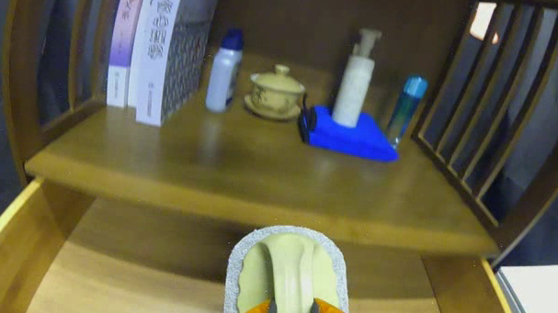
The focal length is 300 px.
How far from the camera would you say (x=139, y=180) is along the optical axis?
0.258 m

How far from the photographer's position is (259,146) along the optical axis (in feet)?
1.213

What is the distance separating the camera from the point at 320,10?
17.87 inches

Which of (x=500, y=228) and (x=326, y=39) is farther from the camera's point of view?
(x=326, y=39)

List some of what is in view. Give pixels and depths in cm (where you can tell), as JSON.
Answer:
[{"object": "folded blue cloth", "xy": [349, 135], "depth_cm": 41.7}, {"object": "wooden drawer", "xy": [0, 265]}, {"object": "blue cap", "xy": [233, 39], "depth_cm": 37.5}, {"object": "saucer", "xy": [272, 116], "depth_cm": 43.9}, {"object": "blue tube", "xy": [406, 105], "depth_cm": 43.7}, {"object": "pump bottle", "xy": [356, 82], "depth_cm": 43.6}]

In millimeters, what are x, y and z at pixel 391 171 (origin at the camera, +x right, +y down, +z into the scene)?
(152, 21, 389)

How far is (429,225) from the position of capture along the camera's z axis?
293 mm

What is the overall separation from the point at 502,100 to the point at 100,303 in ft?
1.856

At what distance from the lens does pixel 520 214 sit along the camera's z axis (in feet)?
0.833

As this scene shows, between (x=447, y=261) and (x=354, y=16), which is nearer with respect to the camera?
(x=447, y=261)

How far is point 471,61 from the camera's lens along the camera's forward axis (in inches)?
16.60

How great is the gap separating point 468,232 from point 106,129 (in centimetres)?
45.0

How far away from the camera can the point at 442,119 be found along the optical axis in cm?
48.1

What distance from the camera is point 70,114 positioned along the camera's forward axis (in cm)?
29.3

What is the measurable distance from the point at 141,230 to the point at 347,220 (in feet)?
0.817

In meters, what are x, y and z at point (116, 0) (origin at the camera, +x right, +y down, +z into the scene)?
(-0.202, -0.225, 0.283)

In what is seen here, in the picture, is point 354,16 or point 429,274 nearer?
point 429,274

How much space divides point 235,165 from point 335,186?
11.2 cm
